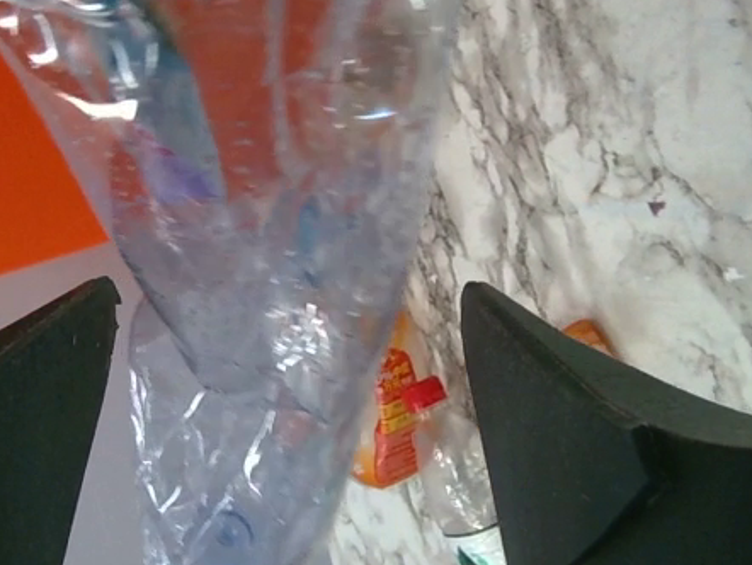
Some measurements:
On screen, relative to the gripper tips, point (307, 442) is lower.
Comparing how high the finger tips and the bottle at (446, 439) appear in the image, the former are higher.
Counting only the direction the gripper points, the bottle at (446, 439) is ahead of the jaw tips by 9.7 centimetres.
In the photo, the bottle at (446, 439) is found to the right of the gripper.
